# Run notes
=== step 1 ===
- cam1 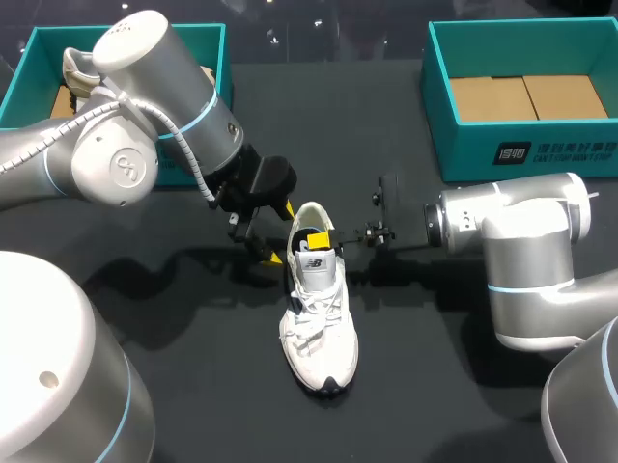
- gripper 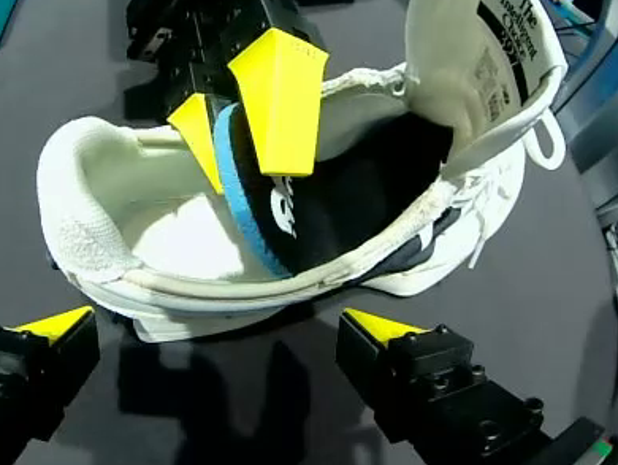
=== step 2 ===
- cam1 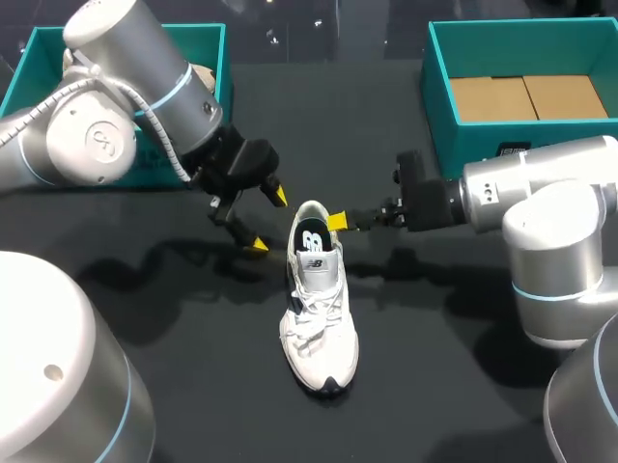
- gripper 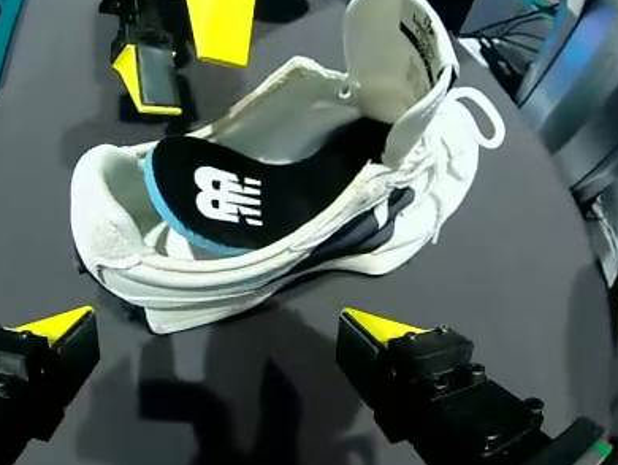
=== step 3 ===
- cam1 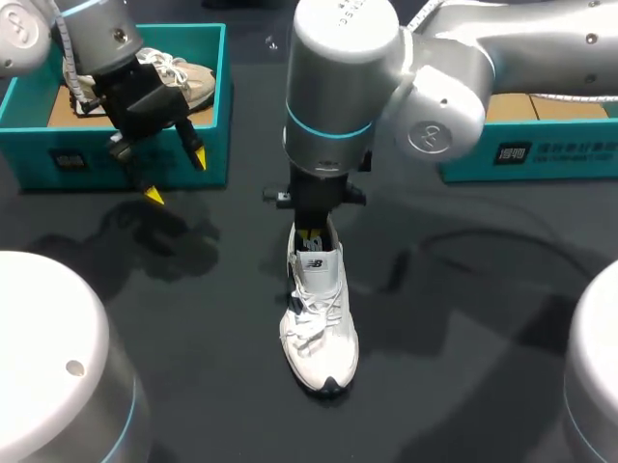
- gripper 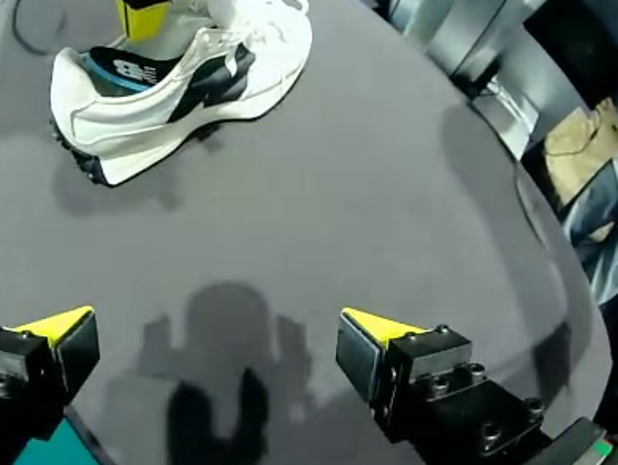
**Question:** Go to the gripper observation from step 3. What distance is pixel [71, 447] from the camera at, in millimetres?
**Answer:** The depth is 176 mm.

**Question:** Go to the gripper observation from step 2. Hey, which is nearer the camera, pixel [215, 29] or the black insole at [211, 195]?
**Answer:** The closer one is pixel [215, 29].

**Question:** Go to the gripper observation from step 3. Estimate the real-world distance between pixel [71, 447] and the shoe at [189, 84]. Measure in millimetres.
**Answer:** 309 mm

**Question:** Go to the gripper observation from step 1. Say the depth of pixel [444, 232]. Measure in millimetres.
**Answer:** Pixel [444, 232] sits about 167 mm away.

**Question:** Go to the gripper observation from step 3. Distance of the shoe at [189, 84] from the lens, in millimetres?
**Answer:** I'd say 227 mm.

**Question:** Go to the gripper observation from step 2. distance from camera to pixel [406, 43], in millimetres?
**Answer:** About 123 mm.

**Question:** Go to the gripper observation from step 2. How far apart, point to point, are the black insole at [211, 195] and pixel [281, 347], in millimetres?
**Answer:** Just about 115 mm.

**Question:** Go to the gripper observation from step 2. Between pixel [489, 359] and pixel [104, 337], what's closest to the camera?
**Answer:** Looks like pixel [104, 337].

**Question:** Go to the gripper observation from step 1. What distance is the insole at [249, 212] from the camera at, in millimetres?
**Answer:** Maybe 97 mm.

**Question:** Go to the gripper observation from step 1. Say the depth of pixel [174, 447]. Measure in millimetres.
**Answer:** It's roughly 146 mm from the lens.

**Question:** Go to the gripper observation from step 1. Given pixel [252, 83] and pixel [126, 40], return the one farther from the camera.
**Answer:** Pixel [126, 40] sits farther back.

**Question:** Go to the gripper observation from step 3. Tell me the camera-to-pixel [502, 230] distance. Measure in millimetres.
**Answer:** Depth: 382 mm.

